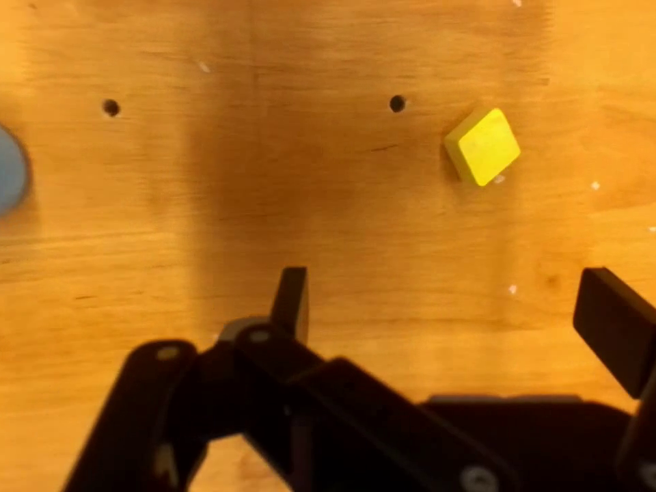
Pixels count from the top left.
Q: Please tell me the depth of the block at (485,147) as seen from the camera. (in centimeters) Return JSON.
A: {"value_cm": 27.0}
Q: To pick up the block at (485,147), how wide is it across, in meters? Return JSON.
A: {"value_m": 0.037}
